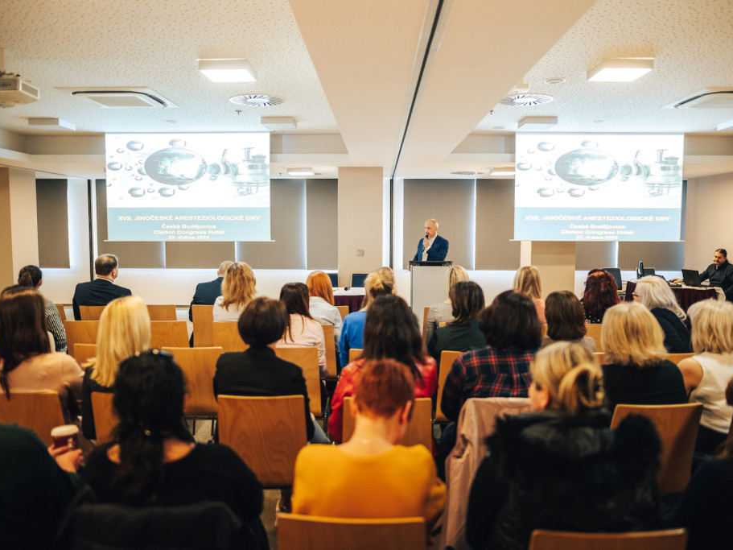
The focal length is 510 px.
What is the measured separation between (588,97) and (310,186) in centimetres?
633

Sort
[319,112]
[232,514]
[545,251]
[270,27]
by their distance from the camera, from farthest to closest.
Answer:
[545,251], [319,112], [270,27], [232,514]

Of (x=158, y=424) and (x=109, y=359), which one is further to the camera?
(x=109, y=359)

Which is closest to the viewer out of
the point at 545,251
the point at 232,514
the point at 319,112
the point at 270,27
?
the point at 232,514

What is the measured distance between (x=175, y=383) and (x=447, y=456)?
128 centimetres

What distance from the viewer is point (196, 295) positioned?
17.8 ft

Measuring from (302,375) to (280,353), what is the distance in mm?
678

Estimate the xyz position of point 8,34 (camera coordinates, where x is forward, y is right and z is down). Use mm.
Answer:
(3884, -2733, -1836)

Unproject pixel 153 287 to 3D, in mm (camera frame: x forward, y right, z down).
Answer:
(10871, -4553, 258)

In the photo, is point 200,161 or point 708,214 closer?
point 200,161

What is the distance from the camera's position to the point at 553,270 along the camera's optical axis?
8.19 metres

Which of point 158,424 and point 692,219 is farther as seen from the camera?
point 692,219

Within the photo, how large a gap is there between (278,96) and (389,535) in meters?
5.31

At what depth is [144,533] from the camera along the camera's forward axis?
1187 millimetres

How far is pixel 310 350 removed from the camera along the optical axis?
3056mm

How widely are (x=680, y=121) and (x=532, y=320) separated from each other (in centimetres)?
633

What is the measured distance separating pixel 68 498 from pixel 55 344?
7.91 ft

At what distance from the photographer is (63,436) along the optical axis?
1.76 metres

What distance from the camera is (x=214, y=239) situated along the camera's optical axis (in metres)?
7.40

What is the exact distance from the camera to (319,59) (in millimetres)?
3322

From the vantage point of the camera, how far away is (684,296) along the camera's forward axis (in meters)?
7.84

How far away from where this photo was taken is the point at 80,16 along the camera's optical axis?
357 centimetres

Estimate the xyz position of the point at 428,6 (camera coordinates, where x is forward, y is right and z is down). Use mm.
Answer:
(2473, 301, -1305)
